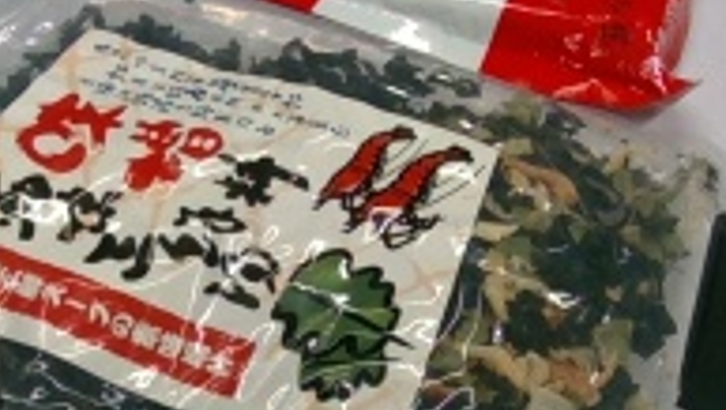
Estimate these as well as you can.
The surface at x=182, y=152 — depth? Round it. 0.20 m
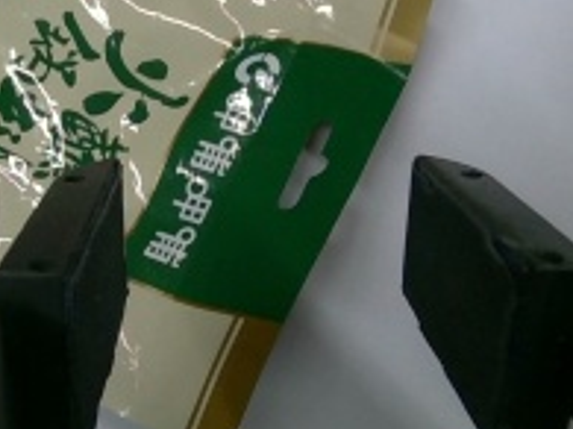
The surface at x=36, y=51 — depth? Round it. 0.16 m
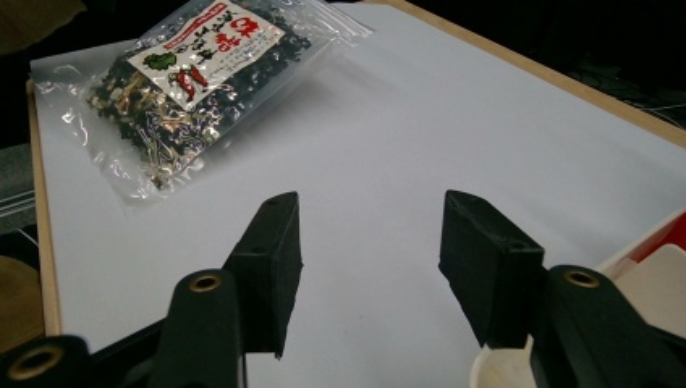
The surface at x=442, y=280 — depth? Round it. 0.23 m
